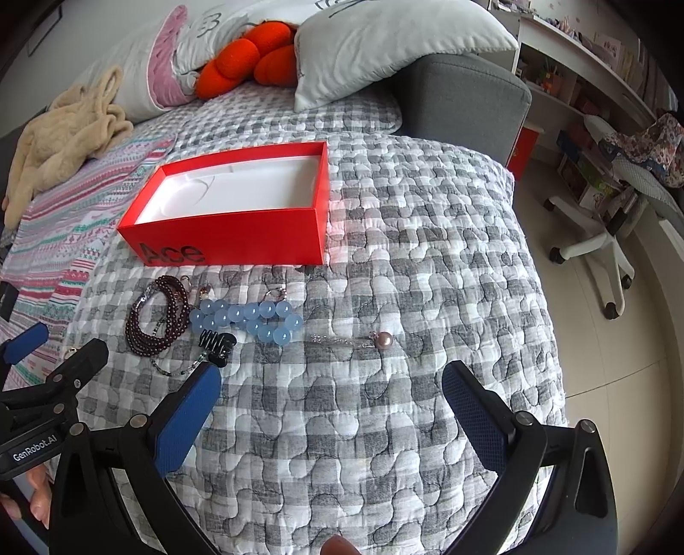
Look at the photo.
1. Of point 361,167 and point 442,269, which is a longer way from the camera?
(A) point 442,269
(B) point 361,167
(B) point 361,167
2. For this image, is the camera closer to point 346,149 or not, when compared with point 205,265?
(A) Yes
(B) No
(B) No
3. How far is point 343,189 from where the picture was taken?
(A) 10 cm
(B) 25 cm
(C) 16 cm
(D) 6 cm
(B) 25 cm
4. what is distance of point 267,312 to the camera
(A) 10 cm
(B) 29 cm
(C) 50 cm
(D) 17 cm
(D) 17 cm
